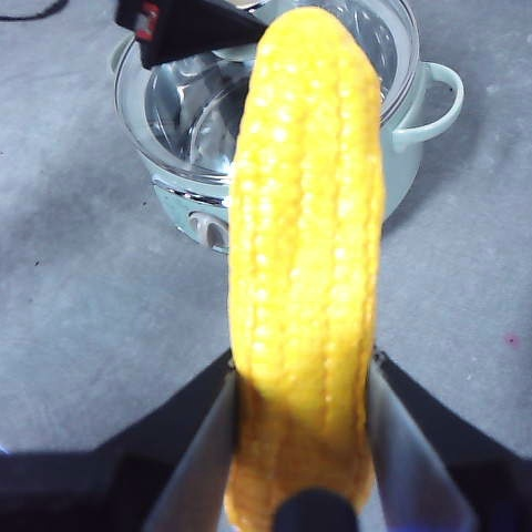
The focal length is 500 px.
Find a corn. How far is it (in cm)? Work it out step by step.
Location: (306, 207)
Edges: (230, 269), (376, 271)
Apparent size = √((376 - 230)² + (271 - 269)²) = 146 px
Actual size ≈ 3.6 cm
Depth = focal length · actual size / apparent size = 500 · 3.6 / 146 = 12.3 cm
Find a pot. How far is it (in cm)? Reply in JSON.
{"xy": [181, 108], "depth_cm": 43.9}
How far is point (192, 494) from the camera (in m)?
0.092
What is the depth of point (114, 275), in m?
0.487
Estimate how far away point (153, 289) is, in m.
0.472
